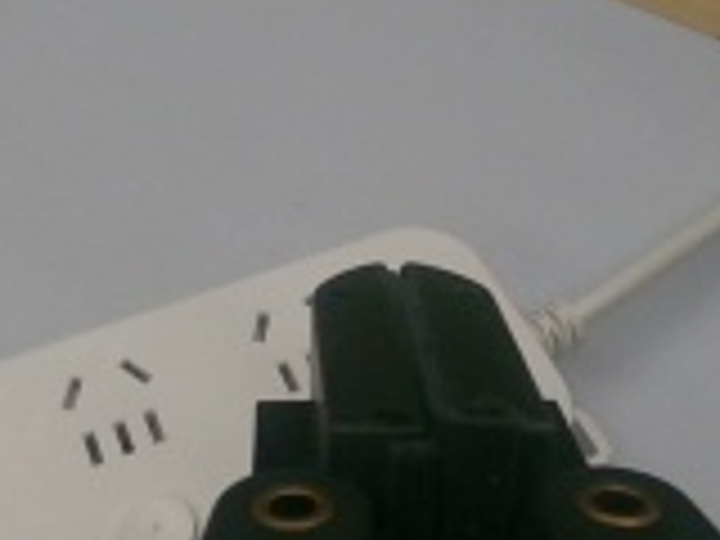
please estimate depth for the spot at (x=245, y=150)
Give it in meters.
Answer: 0.292
The spot at (x=29, y=465) and the spot at (x=398, y=195): how much farther off is the second one in meters?
Answer: 0.094
How distant is the spot at (x=321, y=227) from the spot at (x=425, y=321) in meters?
Answer: 0.179
Tell me the distance from the viewpoint to the spot at (x=425, y=321). Give it in meters.
Answer: 0.097
need distance the spot at (x=416, y=348) to the spot at (x=29, y=465)
Give it in meters.
Answer: 0.125
